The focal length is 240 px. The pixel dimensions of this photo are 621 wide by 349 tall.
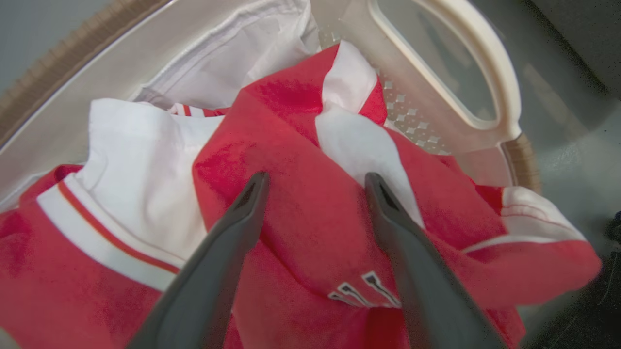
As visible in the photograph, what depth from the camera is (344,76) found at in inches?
5.91

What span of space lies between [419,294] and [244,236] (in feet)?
0.178

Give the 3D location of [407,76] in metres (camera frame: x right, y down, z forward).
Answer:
(0.061, -0.057, 0.149)

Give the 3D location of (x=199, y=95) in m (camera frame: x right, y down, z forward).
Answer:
(-0.081, -0.052, 0.170)

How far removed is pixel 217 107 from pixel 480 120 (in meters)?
0.178

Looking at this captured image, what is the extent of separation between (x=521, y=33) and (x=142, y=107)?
1.395 feet

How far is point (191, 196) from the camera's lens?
0.131 metres

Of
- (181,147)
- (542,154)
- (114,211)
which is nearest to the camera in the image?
(114,211)

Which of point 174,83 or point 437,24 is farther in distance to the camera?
point 174,83

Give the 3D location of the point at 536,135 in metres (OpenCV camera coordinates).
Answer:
(0.290, -0.040, 0.292)

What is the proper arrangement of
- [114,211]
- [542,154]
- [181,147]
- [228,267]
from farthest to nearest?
1. [542,154]
2. [181,147]
3. [114,211]
4. [228,267]

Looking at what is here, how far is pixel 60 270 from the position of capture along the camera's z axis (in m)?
0.098

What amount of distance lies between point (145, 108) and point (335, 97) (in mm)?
109

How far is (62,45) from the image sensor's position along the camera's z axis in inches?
4.04

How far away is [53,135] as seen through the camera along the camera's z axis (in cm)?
12.0

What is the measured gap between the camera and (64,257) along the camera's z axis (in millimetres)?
100

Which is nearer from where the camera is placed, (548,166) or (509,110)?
(509,110)

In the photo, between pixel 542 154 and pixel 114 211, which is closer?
pixel 114 211

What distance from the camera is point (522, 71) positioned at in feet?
0.955

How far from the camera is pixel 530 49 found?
293 millimetres

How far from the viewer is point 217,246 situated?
6.9 cm

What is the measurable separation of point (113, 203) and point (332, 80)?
0.446 feet

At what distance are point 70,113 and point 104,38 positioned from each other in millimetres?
46
